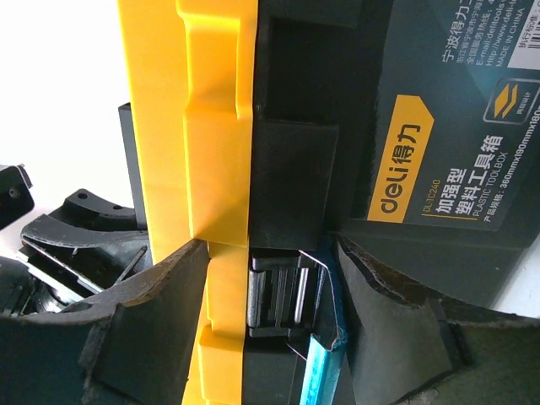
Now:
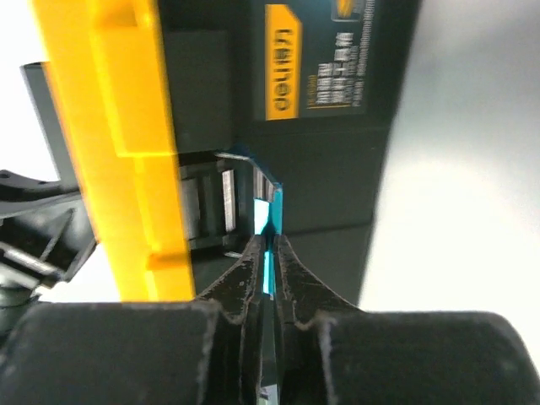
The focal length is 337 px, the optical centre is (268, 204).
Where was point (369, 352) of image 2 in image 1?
on the gripper
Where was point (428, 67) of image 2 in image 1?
out of view
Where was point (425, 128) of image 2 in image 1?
out of view
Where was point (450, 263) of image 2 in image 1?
out of view
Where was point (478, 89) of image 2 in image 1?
out of view
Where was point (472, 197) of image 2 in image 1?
out of view
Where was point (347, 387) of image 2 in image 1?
on the gripper
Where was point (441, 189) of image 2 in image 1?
out of view
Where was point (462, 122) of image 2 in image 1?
out of view
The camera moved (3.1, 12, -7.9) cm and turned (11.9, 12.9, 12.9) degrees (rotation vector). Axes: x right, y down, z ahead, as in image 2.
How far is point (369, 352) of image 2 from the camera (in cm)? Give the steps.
In image 1: it moves with the camera, so can't triangulate
Estimated depth ≈ 3.4 cm
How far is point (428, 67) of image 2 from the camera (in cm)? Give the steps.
In image 1: out of view, so can't triangulate
Estimated depth ≈ 16.5 cm
